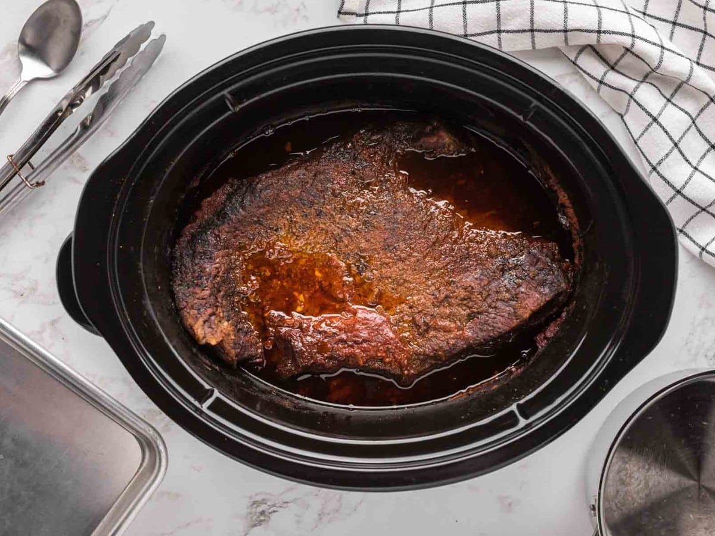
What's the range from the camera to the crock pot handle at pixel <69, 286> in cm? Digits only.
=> 64.5
